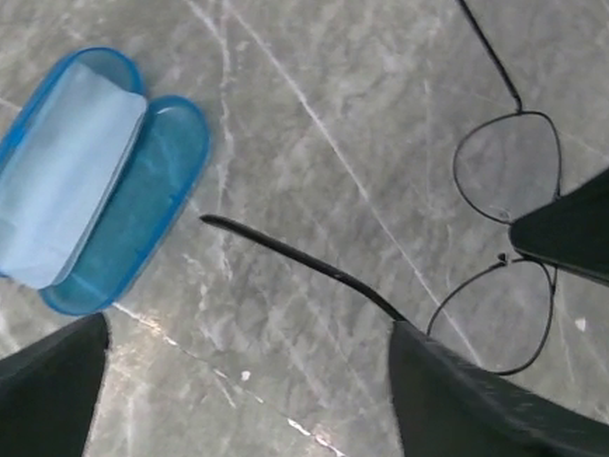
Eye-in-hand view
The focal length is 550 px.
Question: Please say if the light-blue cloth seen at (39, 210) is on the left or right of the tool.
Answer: left

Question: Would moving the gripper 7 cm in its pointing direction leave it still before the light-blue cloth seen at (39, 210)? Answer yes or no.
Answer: Yes

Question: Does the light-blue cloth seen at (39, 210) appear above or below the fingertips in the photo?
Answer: Above

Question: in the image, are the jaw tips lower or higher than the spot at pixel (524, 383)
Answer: Higher

